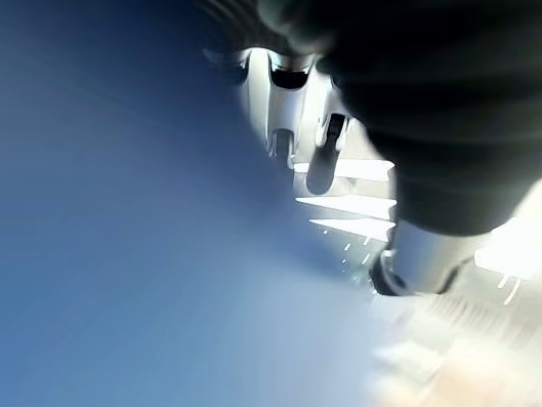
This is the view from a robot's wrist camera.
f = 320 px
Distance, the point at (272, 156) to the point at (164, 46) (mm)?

47 mm

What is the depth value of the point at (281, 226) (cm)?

11.2 cm

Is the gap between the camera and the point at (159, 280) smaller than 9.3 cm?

Yes

